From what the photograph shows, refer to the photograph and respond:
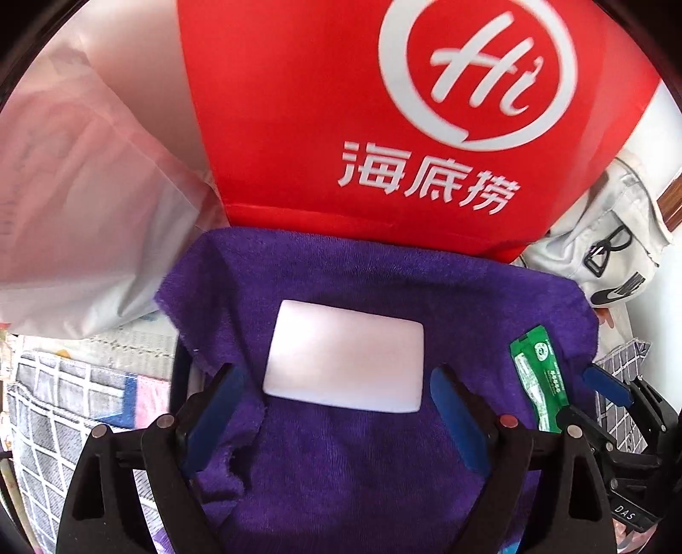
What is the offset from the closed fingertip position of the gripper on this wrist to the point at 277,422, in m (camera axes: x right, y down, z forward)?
(-0.034, 0.039, 0.008)

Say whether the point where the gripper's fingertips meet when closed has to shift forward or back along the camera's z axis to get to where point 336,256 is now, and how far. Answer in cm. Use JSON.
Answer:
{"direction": "forward", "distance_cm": 2.3}

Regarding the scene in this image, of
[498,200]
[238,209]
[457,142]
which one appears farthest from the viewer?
[238,209]

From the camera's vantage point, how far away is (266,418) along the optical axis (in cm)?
13.8

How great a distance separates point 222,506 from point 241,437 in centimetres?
4.7

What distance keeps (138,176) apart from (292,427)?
0.163 metres

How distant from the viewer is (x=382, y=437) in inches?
5.58

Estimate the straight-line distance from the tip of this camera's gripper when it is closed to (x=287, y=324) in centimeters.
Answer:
3.2

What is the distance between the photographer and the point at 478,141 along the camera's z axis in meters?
0.088

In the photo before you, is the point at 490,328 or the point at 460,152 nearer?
the point at 460,152

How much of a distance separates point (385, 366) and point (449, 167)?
10.4 cm

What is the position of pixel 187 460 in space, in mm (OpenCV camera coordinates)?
(-43, 47, 55)

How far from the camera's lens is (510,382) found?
168 mm

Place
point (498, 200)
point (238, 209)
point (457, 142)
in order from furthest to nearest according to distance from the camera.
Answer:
point (238, 209)
point (498, 200)
point (457, 142)

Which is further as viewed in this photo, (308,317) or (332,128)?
(308,317)

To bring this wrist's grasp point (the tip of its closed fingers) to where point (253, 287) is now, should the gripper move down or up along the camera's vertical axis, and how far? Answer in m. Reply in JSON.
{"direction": "up", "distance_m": 0.041}

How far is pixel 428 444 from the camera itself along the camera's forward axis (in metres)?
0.143

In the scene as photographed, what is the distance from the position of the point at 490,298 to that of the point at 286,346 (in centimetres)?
15.8

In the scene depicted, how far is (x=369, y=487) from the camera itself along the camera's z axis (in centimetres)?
12.8

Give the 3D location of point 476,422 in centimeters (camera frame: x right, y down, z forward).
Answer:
(4.5, 4.0, 6.8)

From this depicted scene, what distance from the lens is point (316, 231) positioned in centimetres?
15.5

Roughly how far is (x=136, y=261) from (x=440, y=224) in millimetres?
178

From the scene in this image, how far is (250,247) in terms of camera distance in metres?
0.146

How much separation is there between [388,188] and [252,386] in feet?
0.432

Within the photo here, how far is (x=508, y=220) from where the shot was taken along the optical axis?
134 millimetres

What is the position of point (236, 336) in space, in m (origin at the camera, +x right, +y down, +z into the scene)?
(-0.061, 0.024, 0.150)
